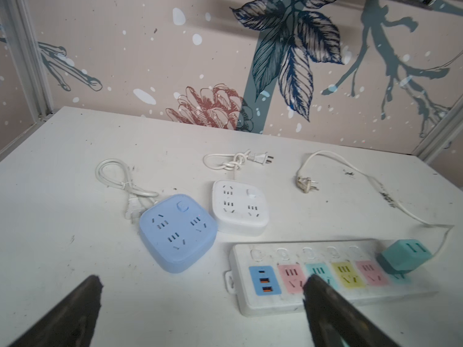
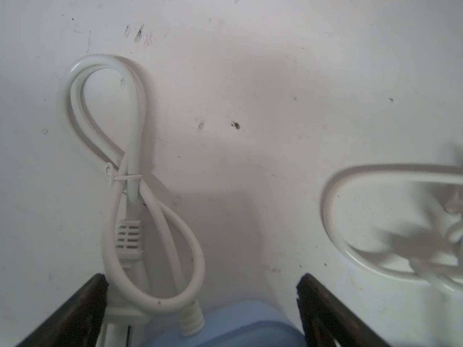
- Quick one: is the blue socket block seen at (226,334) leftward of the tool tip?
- No.
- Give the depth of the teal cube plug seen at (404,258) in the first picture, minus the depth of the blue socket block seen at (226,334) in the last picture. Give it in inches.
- 7.4 in.
